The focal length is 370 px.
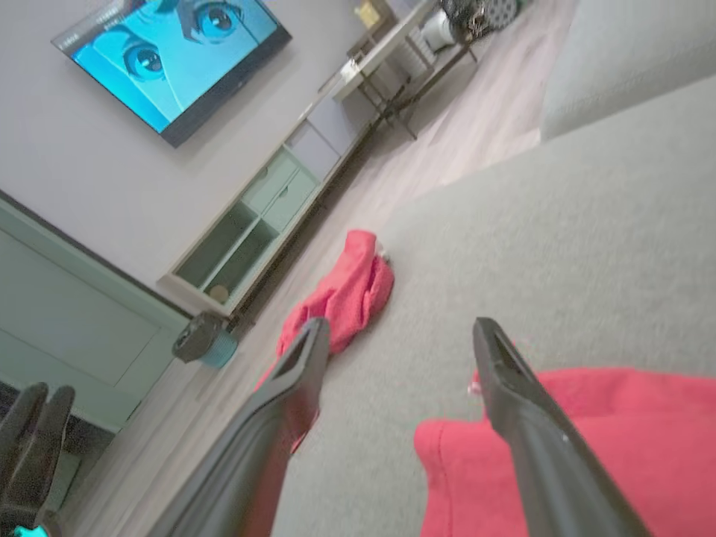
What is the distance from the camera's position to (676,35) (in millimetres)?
383

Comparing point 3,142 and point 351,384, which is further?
point 3,142

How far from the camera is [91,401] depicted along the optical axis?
8.107 ft

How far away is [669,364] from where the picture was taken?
15.4 centimetres

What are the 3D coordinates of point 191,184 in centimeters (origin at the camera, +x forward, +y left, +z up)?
(228.2, 95.6, 48.0)

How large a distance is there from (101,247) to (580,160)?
2262 millimetres

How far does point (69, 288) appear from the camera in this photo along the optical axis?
8.073 ft

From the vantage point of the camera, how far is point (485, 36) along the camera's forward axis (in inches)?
97.52

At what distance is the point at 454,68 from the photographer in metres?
2.493

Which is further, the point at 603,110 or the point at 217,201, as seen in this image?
the point at 217,201

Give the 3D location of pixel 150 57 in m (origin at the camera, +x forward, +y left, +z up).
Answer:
(2.191, 1.128, 1.149)

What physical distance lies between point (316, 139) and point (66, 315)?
1.915m

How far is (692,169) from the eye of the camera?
0.702ft

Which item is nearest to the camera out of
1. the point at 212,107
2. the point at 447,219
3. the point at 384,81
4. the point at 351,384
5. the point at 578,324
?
the point at 578,324

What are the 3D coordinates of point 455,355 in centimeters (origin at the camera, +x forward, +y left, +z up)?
(26.8, -7.4, -6.6)

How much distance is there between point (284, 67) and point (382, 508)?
2.941 metres

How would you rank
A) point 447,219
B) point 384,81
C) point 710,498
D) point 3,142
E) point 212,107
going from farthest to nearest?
1. point 384,81
2. point 212,107
3. point 3,142
4. point 447,219
5. point 710,498

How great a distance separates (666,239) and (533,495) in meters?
0.211

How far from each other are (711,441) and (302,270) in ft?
6.588

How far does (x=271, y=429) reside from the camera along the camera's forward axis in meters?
0.079

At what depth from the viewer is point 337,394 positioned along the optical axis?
362 millimetres

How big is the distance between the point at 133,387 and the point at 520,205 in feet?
9.689
